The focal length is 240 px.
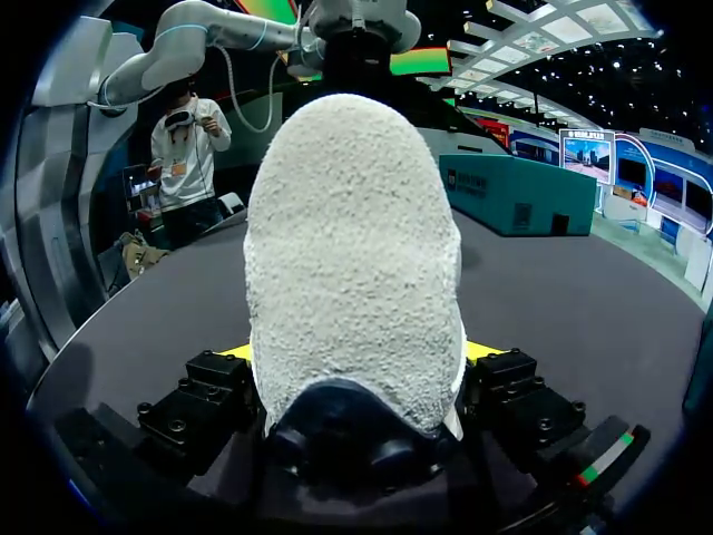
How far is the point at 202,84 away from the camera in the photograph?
8.204 ft

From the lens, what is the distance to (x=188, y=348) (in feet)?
0.46

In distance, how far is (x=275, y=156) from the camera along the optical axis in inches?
2.52

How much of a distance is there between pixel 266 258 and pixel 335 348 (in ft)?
0.10

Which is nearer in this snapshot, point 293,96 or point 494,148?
point 293,96

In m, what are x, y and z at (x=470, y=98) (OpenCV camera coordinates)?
(2.758, -3.999, 4.547)

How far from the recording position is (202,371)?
63mm

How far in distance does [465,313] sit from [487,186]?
32.4cm

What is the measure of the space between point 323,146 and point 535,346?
184mm

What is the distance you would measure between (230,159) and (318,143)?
2935 millimetres

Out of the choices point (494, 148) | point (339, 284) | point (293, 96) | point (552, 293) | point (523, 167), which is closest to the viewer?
point (339, 284)

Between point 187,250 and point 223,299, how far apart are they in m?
0.25

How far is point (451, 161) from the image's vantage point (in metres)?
0.55

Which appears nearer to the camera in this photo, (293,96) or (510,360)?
(510,360)

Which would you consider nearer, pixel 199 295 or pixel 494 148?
pixel 199 295

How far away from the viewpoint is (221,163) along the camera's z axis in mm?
2303

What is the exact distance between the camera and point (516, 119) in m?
4.55

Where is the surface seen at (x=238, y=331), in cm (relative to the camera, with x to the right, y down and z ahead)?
(-9.9, 6.1, 16.6)

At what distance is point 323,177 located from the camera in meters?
0.06

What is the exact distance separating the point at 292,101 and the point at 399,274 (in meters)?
2.91

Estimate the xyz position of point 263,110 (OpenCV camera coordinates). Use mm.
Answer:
(-1135, -1680, 2186)

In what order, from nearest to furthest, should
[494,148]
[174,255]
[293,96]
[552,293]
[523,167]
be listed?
[552,293], [523,167], [174,255], [293,96], [494,148]

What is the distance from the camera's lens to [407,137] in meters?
0.07
